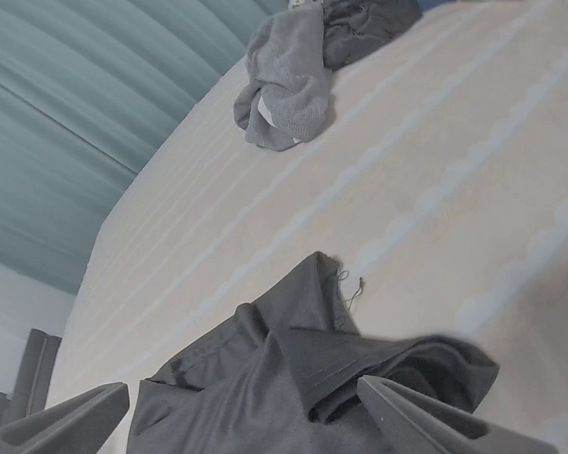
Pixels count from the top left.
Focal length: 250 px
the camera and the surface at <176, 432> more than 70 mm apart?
yep
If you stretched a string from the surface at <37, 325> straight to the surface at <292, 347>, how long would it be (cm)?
257.6 cm
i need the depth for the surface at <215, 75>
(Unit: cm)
123.0 cm
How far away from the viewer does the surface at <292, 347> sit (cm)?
14.1 cm
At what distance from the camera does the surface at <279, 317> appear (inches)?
7.0 in
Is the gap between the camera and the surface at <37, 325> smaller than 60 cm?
nope
